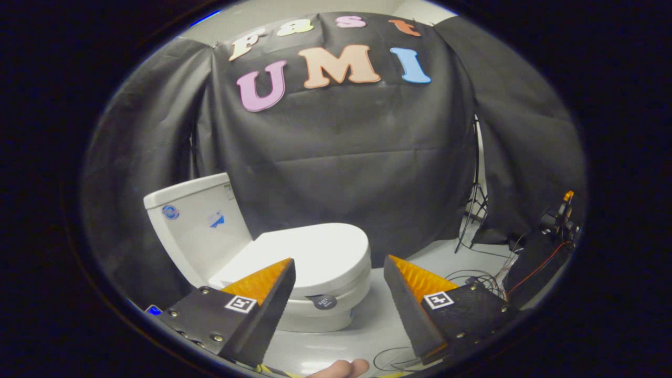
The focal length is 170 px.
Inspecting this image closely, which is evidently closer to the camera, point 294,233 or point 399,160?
point 294,233

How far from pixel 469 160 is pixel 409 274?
0.981 m

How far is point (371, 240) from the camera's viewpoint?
2.785 feet

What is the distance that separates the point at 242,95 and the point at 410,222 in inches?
47.40

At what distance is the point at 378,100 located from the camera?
66.5cm

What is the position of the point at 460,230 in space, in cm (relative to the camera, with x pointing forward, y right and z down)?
(99.8, 86.9, 28.8)

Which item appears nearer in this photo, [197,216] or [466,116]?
[197,216]

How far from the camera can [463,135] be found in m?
0.683

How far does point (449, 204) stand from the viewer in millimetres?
819

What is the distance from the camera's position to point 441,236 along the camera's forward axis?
3.140 ft

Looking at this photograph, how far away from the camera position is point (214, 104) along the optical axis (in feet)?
2.160

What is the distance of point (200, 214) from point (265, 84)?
77.6 cm

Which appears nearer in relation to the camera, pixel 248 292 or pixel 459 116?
pixel 248 292

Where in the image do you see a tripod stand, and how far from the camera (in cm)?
[478, 157], 76.3 cm

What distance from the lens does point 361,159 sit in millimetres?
745

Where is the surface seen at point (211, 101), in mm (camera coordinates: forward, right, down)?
(642, -763, -641)

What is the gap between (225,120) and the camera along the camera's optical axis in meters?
0.712

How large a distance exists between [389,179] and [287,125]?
0.558 m
